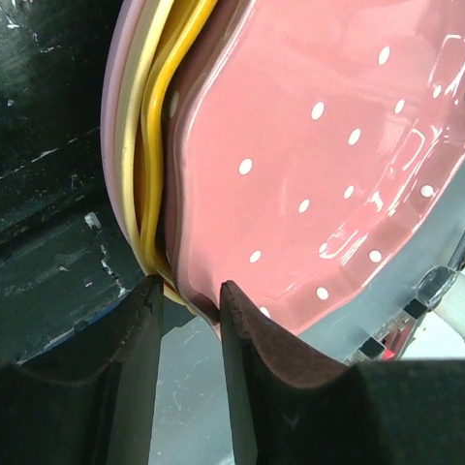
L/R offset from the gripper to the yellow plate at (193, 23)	Right by 0.2cm.
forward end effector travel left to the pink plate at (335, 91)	5.1cm.
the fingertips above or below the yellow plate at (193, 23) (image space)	Below.
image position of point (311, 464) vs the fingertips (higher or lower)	Lower.
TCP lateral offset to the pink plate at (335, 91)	Right by 5.1cm.
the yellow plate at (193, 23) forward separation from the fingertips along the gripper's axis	1.3cm.
